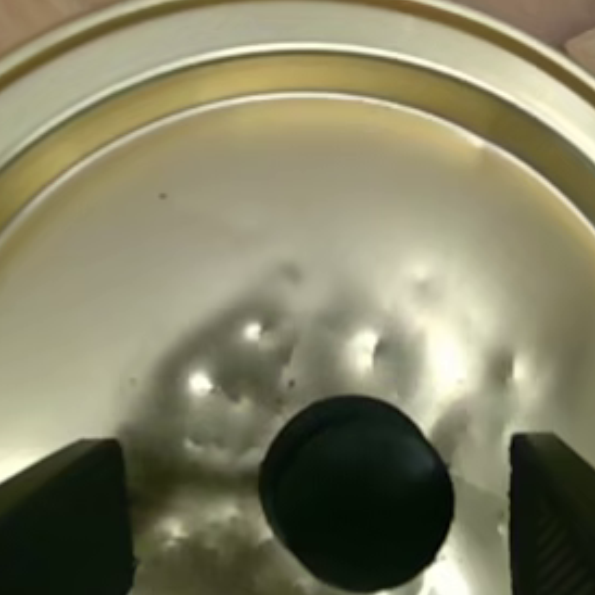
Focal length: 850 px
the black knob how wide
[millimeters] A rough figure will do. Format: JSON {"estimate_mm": 28}
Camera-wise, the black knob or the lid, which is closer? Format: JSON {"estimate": "black knob"}
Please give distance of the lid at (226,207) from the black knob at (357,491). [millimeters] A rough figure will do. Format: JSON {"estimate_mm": 55}
